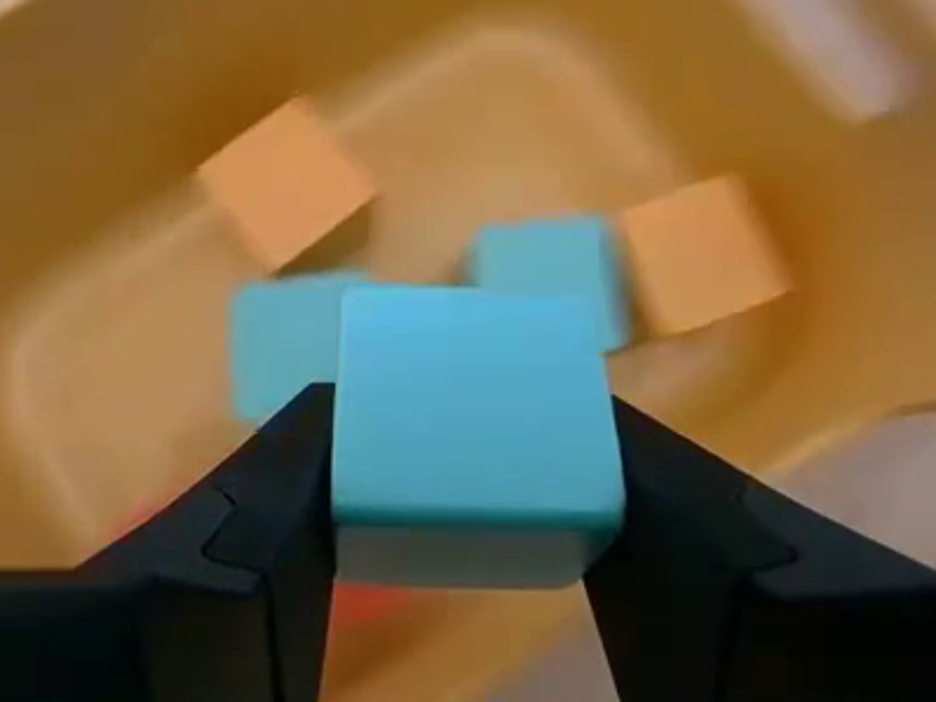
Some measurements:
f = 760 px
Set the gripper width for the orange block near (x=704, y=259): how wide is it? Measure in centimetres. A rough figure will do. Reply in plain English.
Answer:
3 cm wide.
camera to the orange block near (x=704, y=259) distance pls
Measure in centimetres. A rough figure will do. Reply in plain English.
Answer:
Around 16 cm.
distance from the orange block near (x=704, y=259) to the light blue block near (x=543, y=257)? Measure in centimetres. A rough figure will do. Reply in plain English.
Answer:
Close to 4 cm.
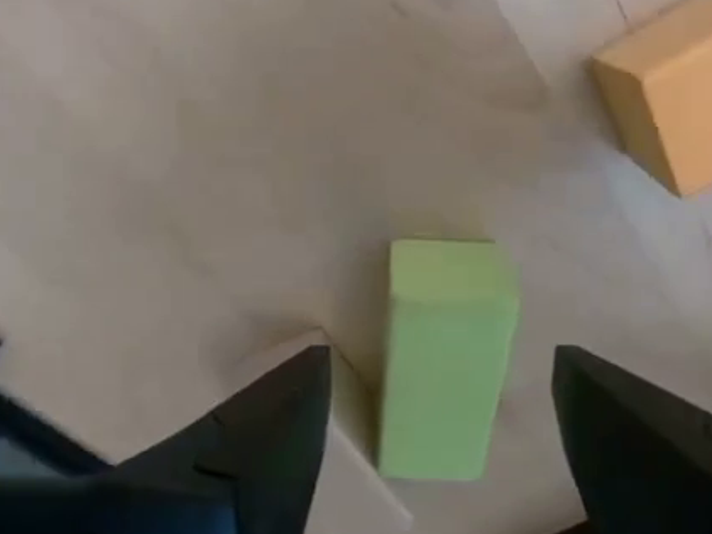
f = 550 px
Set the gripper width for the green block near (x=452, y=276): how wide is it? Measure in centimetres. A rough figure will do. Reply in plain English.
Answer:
3 cm wide.
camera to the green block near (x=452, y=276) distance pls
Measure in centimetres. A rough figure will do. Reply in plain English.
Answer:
Around 13 cm.
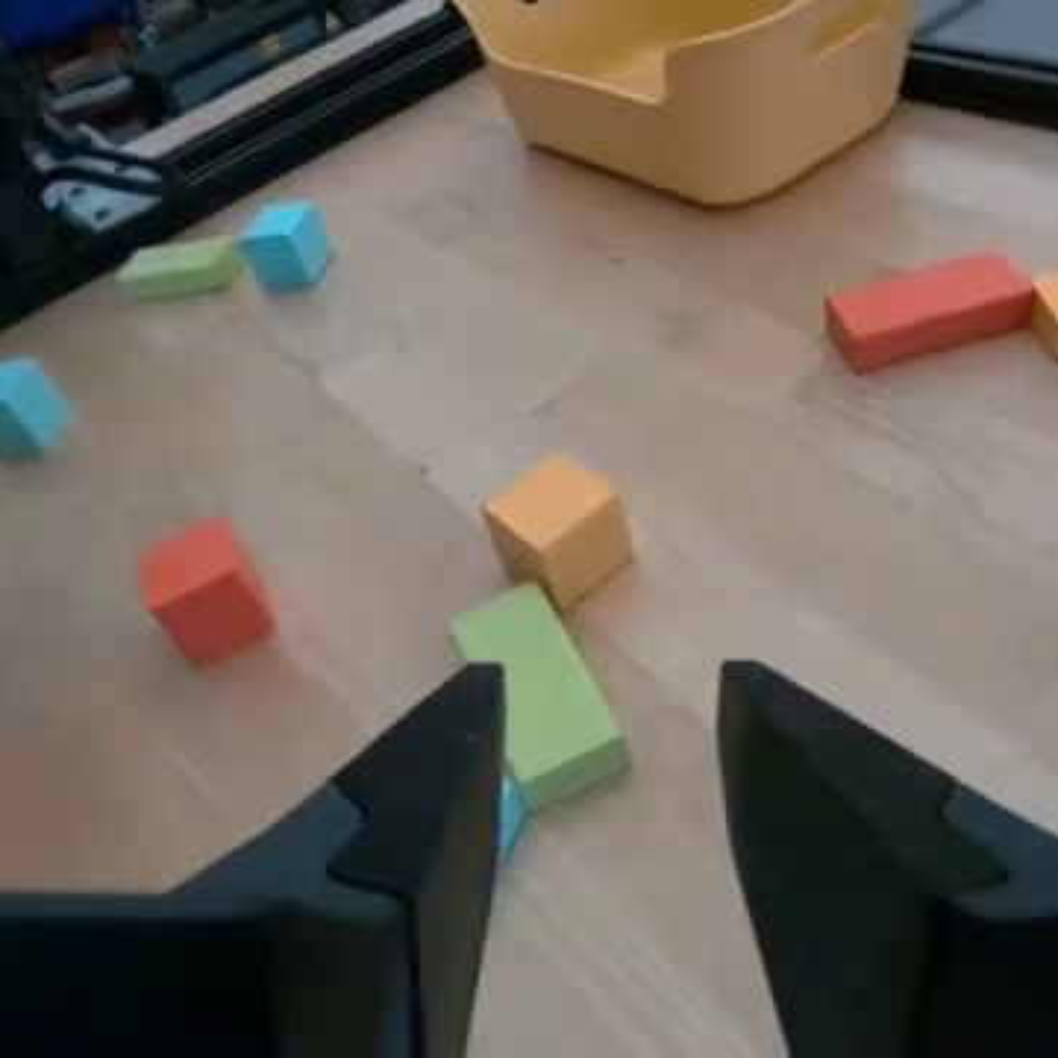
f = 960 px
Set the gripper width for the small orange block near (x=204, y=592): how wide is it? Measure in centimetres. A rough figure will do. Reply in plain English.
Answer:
3 cm wide.
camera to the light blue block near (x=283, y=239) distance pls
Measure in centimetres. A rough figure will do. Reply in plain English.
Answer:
Around 45 cm.
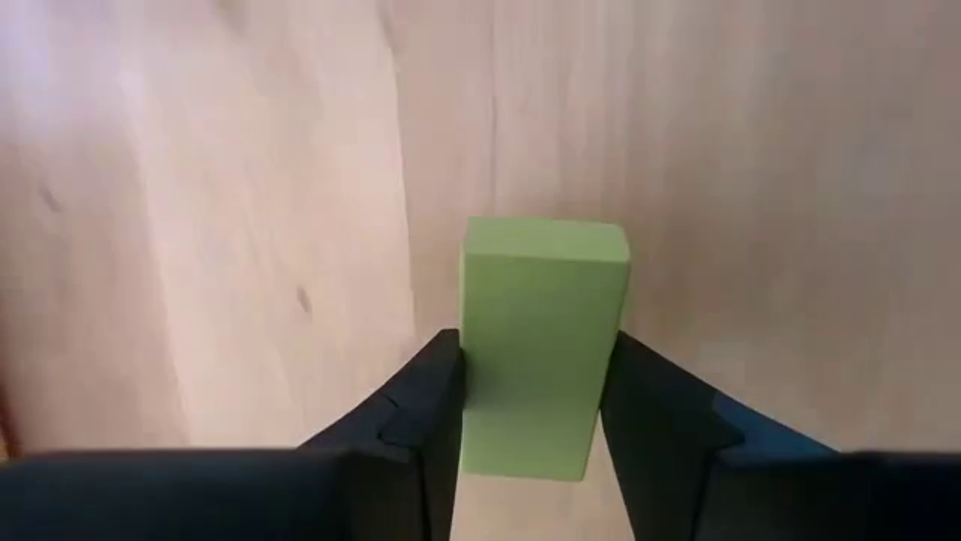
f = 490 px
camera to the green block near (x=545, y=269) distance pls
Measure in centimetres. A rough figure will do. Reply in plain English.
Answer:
Around 8 cm.
